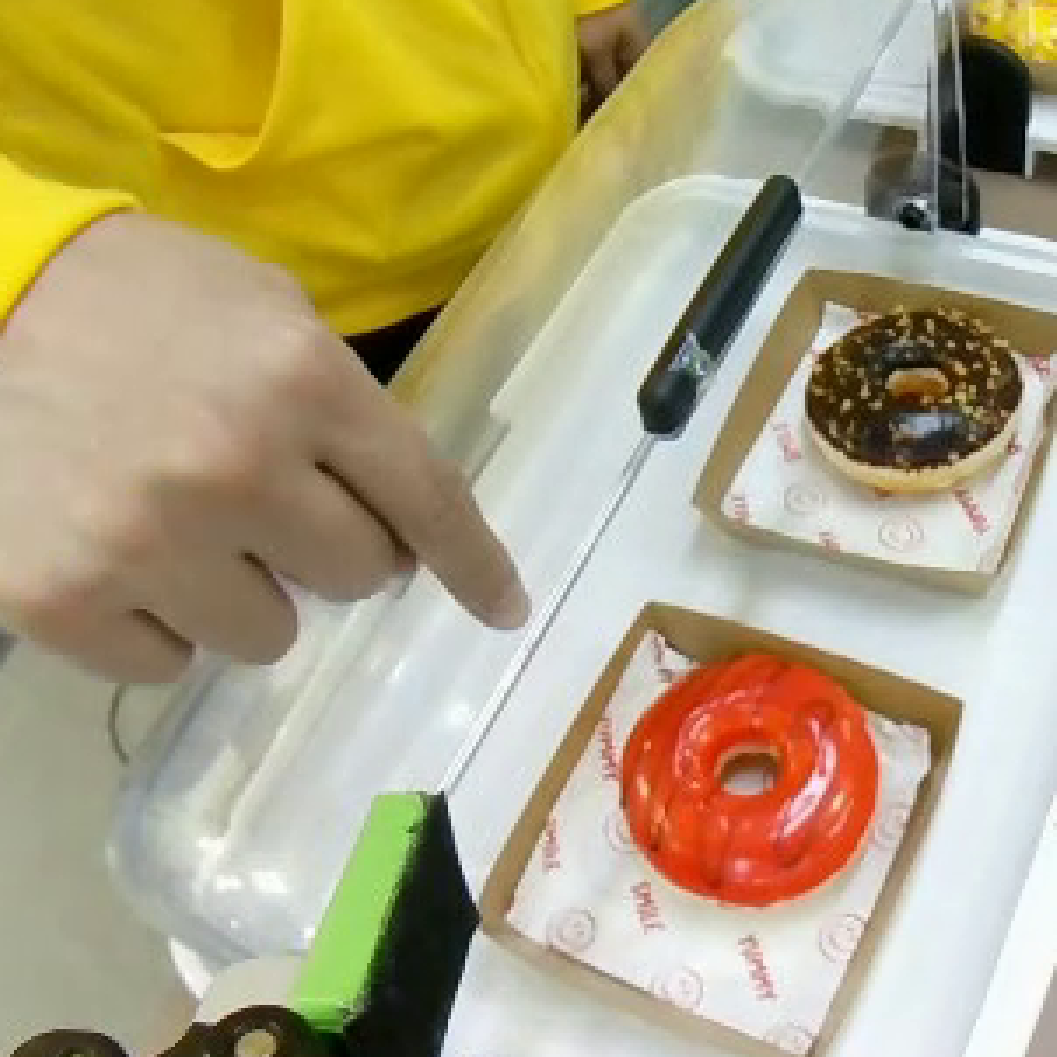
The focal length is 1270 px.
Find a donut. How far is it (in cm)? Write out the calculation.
Pixel: (757, 708)
Endpoints: (624, 780), (876, 780)
Size in the image = 876 − 624 = 252 px
True size ≈ 8.8 cm
Depth = focal length × true size / size in the image = 1270 × 8.8 / 252 = 44.3 cm
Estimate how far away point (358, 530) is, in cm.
27.0
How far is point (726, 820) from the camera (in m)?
0.42
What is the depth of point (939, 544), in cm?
51.8
